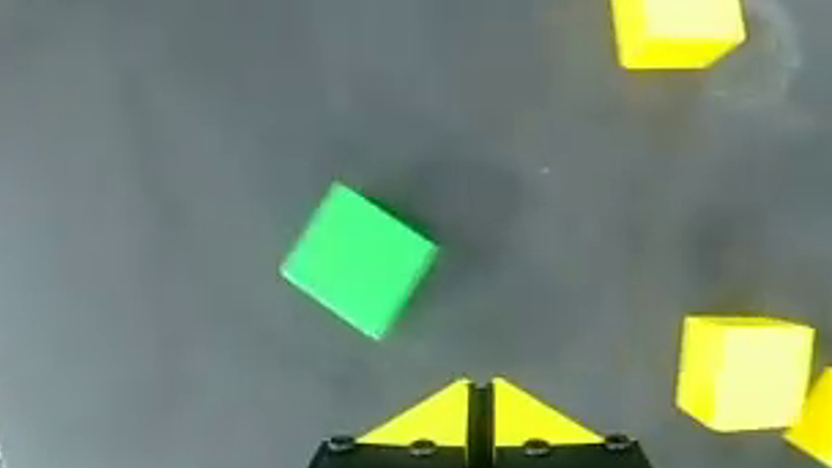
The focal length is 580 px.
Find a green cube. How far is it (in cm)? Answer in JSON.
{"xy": [359, 258], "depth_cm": 14.4}
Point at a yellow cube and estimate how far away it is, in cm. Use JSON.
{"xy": [743, 362], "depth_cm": 14.5}
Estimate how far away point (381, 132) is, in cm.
17.8
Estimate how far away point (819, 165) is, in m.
0.181
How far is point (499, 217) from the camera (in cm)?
17.6
